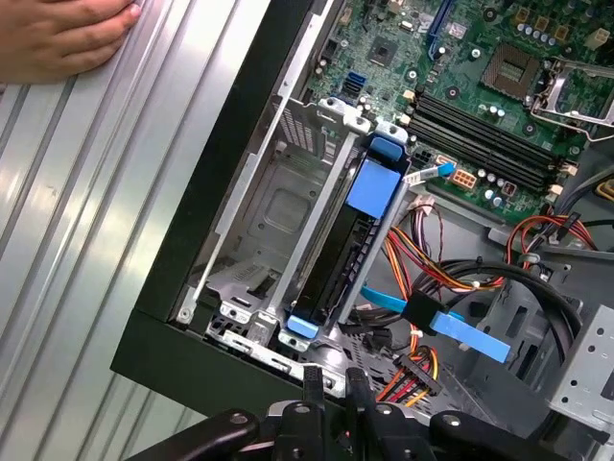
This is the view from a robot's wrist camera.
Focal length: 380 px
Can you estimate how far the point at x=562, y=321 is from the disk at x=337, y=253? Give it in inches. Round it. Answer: 6 in
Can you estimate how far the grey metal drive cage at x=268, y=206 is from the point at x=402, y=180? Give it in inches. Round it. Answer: 7 in
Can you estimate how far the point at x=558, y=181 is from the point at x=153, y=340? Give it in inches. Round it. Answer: 13 in
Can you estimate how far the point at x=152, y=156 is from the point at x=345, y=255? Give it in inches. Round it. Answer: 10 in
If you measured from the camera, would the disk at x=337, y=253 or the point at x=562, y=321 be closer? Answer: The disk at x=337, y=253
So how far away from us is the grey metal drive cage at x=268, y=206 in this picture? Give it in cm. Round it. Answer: 36 cm
